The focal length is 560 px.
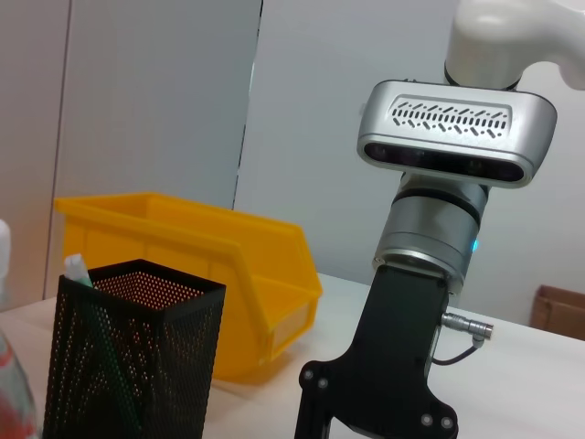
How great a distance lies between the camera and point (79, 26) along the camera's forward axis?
558 millimetres

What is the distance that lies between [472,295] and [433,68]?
6.712ft

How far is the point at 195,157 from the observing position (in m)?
0.817

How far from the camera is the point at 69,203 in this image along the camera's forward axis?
49.0 centimetres

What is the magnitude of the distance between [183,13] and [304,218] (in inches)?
15.47

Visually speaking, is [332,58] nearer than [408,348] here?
No

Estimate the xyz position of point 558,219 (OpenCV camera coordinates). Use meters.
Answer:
(1.254, -0.009, 2.598)

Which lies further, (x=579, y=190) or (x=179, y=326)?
(x=579, y=190)

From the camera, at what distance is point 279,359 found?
537mm

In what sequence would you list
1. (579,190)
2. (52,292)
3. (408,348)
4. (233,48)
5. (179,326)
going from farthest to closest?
(579,190) > (233,48) > (52,292) > (179,326) > (408,348)

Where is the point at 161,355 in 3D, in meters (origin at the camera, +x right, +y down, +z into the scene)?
(-0.068, 0.073, 0.306)

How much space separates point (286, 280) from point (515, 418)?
24.3 cm

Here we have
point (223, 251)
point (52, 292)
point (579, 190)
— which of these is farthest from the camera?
point (579, 190)

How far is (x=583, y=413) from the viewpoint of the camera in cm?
52.7

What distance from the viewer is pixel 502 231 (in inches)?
104.45

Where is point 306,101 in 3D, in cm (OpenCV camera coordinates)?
(3.4, -20.2, 92.9)

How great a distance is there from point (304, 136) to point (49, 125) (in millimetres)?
472

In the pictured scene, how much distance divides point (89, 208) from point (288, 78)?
0.529 metres

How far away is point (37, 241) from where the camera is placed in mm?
566

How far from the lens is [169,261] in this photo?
46.3 centimetres

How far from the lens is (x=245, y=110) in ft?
3.086

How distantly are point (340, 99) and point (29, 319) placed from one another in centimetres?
58.8

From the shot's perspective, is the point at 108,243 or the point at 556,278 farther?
the point at 556,278
